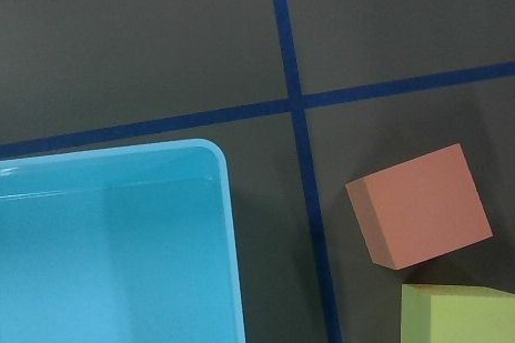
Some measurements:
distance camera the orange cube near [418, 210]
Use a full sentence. The range from the camera to the orange cube near [418, 210] is 319mm.
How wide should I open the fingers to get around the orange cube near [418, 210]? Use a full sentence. The orange cube near [418, 210] is approximately 75mm in width.
